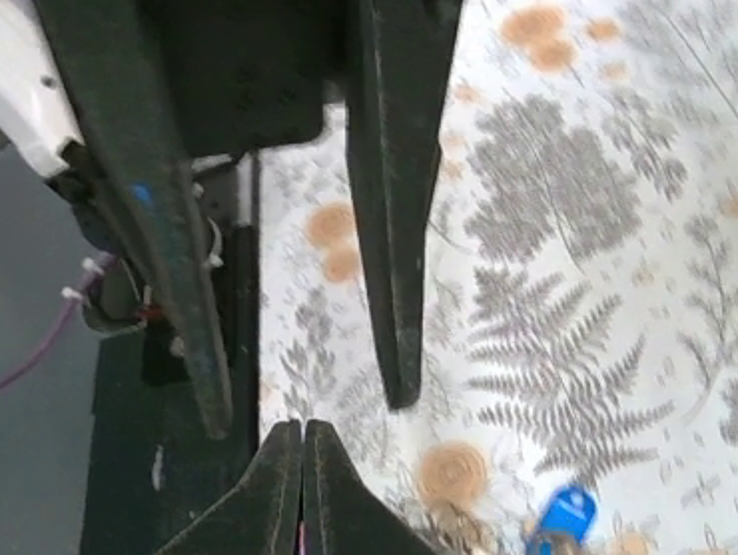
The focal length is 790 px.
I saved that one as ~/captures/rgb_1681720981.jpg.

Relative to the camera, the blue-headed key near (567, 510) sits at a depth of thirty-nine centimetres.
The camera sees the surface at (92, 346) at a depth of fifty-eight centimetres.
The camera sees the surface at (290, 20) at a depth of seventeen centimetres.
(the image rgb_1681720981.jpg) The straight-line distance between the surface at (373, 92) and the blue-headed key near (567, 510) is thirty centimetres.
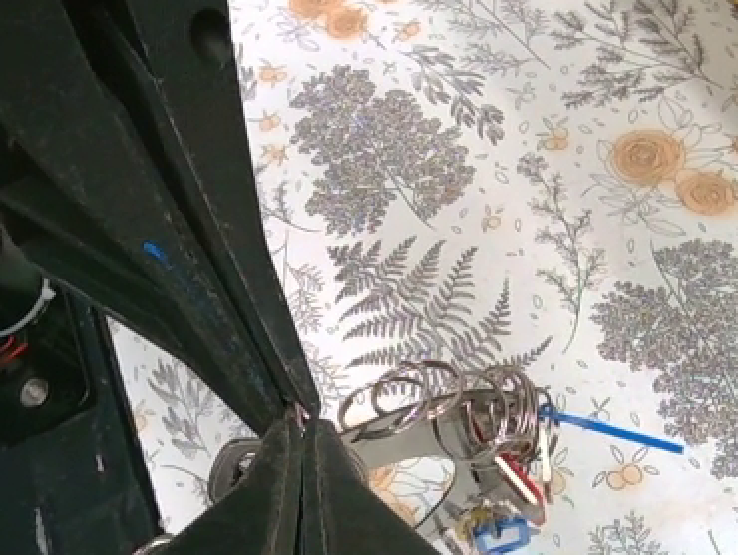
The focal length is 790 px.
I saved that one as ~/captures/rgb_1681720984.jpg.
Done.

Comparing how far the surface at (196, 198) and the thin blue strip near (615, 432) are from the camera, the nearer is the surface at (196, 198).
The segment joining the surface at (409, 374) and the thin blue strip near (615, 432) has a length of eleven centimetres.
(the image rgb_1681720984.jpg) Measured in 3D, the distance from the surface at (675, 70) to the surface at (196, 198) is forty-two centimetres.
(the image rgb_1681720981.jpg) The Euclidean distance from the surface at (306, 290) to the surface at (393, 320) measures thirty-eight centimetres.
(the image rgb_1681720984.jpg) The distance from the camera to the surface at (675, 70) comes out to forty-nine centimetres.
